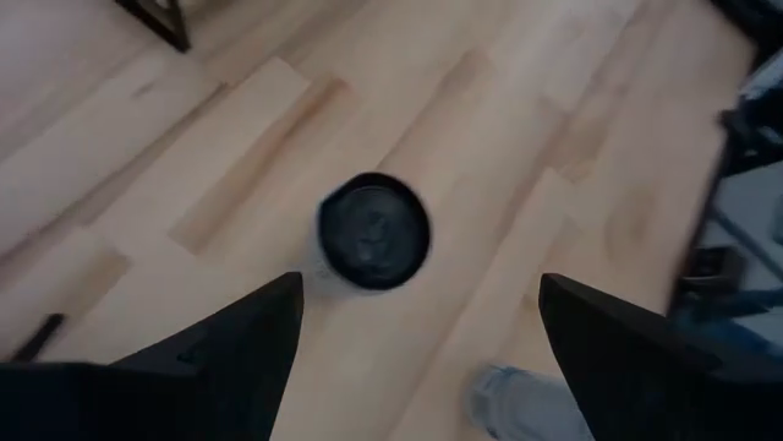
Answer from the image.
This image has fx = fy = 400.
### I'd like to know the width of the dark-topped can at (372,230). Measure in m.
Roughly 0.053 metres

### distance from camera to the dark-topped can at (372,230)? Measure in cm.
Roughly 18.3 centimetres

